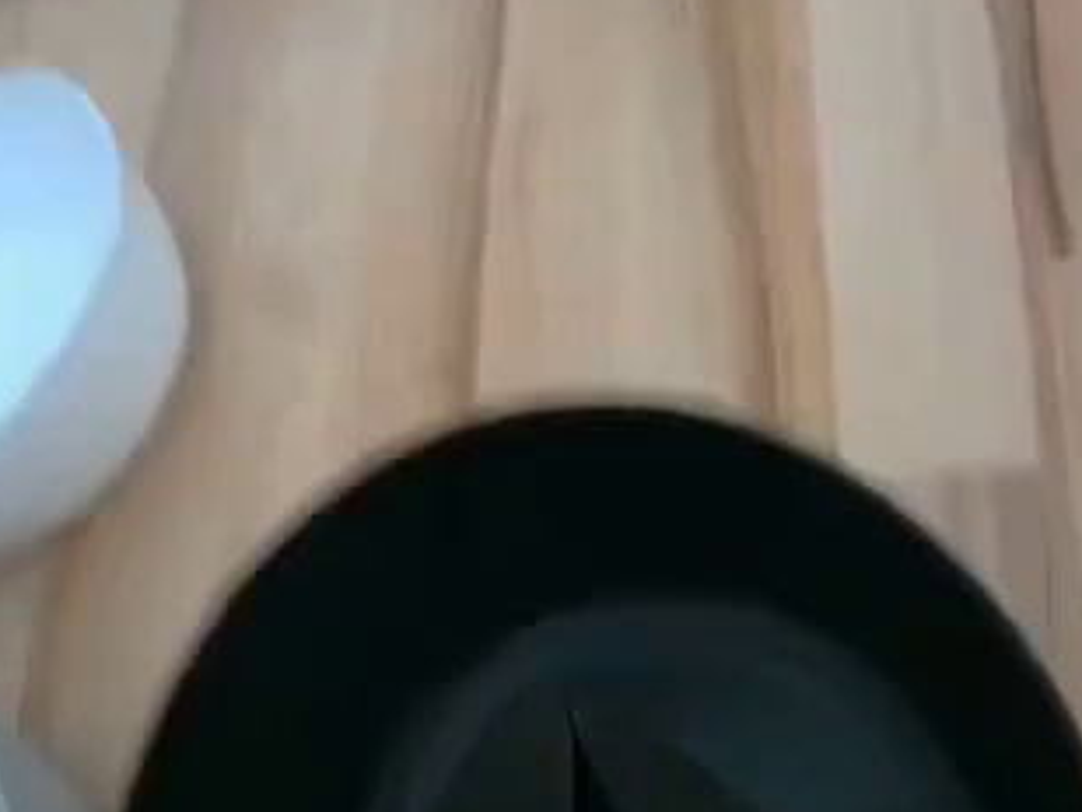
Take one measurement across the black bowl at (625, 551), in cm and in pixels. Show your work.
Physical size ≈ 13.8 cm
Edges: (180, 687), (1048, 687)
Apparent size = 1048 − 180 = 868 px
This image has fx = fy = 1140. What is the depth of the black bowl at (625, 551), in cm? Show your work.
Depth = focal length × physical size / apparent size = 1140 × 13.8 / 868 = 18.1 cm
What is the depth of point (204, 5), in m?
0.433
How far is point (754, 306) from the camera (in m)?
0.280
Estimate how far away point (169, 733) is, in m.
0.199
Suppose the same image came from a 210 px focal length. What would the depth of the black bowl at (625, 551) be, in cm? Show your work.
Depth = focal length × physical size / apparent size = 210 × 13.8 / 868 = 3.3 cm
